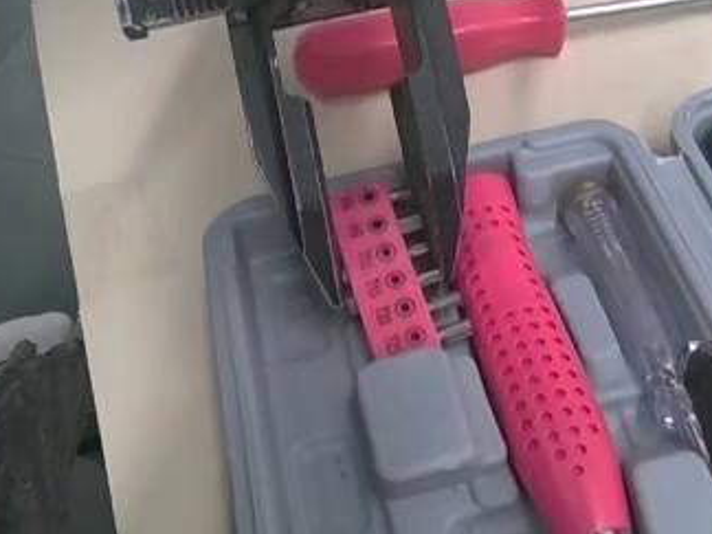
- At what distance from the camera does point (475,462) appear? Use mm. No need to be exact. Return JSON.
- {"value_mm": 186}
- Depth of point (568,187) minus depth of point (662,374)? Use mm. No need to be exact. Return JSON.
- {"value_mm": 32}
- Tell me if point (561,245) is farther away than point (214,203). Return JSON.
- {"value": false}
